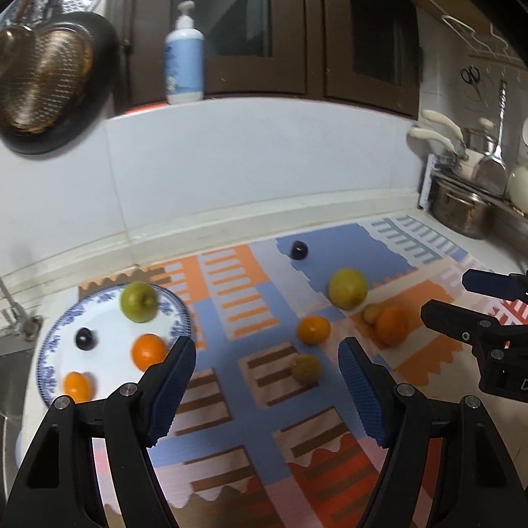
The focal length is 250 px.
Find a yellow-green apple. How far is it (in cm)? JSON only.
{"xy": [347, 287], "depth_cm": 28.0}
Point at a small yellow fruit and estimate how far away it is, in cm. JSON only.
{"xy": [372, 313], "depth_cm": 26.9}
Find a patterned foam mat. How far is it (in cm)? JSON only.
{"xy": [254, 309], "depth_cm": 30.6}
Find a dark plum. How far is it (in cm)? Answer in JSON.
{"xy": [85, 338], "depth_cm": 23.3}
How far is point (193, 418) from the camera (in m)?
0.192
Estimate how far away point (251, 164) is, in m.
0.390
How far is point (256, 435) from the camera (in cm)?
18.1
